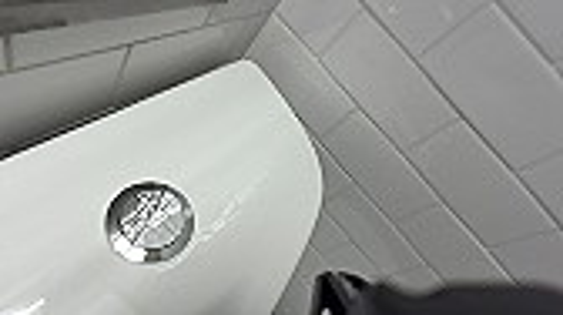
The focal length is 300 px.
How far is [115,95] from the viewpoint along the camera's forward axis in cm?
27.5

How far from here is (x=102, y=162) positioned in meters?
0.216

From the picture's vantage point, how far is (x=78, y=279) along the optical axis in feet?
0.571

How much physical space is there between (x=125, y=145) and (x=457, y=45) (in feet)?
1.022

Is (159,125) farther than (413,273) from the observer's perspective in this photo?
No

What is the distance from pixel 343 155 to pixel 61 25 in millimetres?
327

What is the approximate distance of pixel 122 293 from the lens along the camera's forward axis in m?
0.182

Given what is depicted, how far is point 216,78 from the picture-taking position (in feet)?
1.082

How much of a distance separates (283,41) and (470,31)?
204 millimetres

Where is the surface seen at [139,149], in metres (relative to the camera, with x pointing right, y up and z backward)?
(-0.109, 0.013, -0.237)

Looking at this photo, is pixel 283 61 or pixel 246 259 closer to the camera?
pixel 246 259

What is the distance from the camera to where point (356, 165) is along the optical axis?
405 millimetres

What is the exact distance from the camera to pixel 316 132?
16.31 inches

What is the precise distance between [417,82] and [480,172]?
0.399ft

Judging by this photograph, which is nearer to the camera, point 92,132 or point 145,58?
point 92,132

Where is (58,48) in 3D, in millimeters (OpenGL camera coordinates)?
(-136, 73, -185)

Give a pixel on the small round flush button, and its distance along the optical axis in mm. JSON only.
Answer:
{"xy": [149, 222], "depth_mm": 211}

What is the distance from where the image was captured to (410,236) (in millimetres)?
411
